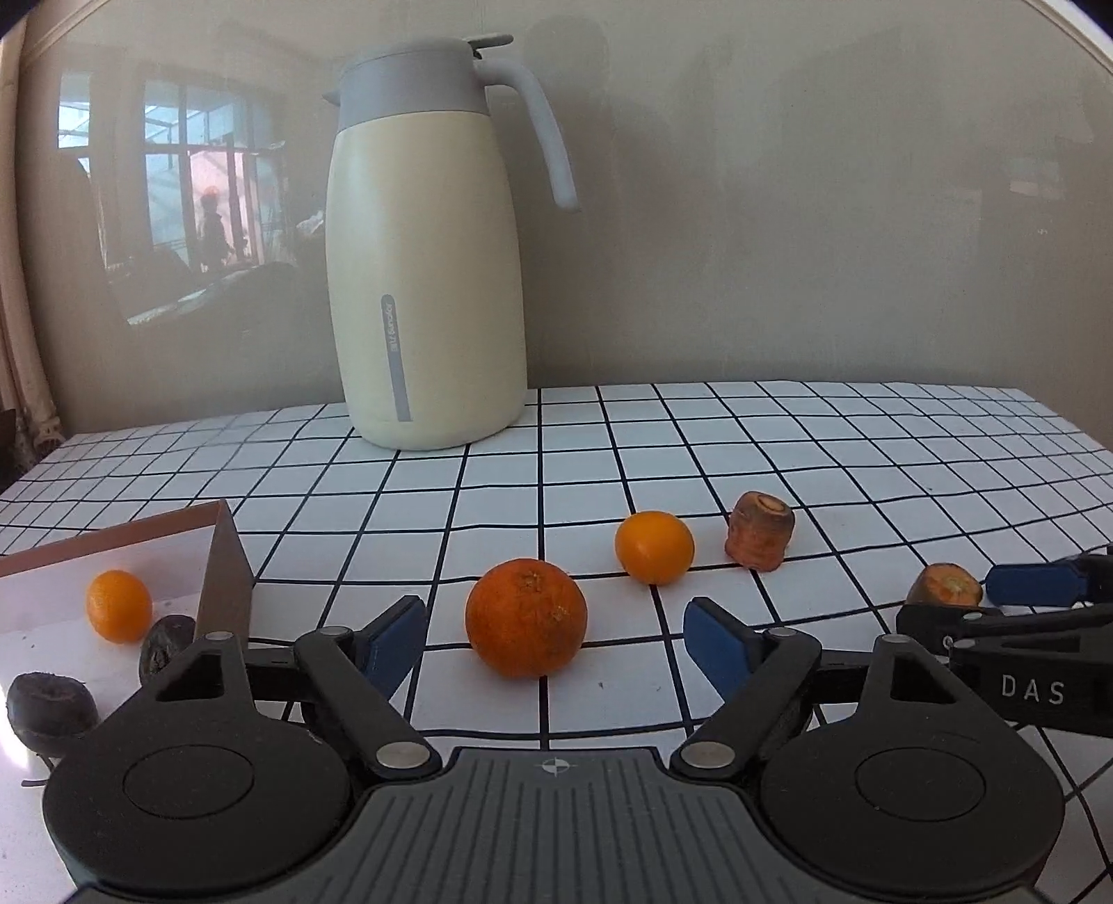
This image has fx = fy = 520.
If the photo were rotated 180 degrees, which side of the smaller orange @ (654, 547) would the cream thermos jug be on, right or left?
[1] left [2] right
2

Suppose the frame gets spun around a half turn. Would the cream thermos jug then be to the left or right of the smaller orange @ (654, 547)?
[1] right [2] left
1

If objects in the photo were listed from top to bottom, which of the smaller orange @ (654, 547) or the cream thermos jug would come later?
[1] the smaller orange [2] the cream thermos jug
1

